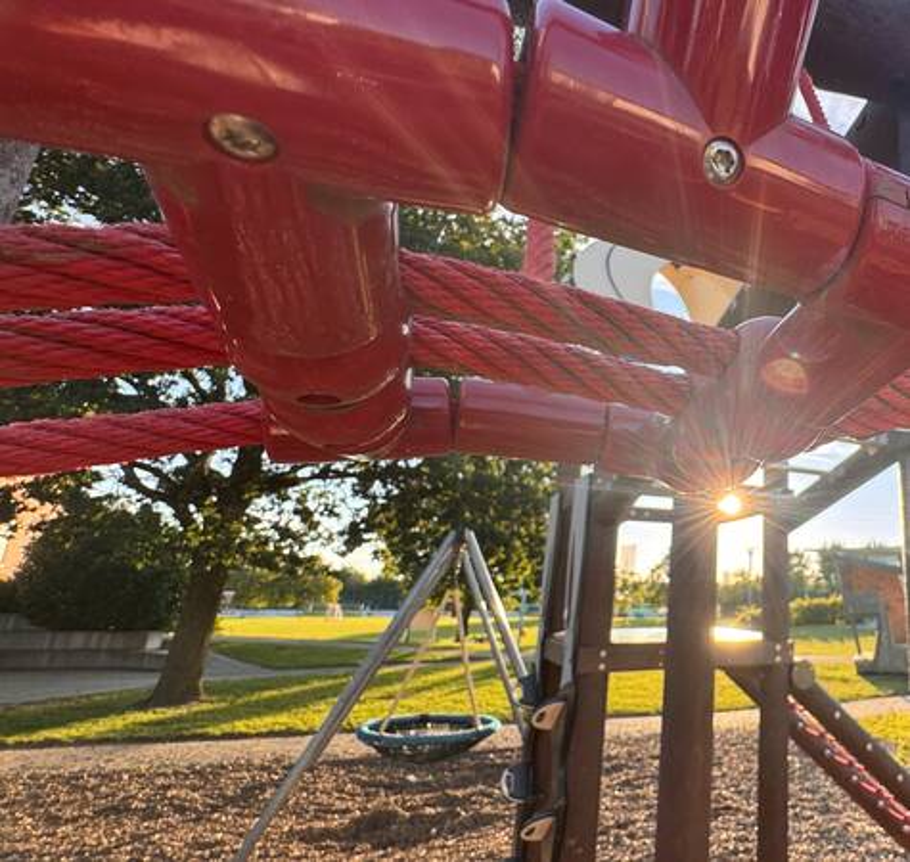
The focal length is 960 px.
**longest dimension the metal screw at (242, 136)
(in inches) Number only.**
0.6

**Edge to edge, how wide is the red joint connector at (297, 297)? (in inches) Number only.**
1.9

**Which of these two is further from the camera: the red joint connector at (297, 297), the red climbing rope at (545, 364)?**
red climbing rope

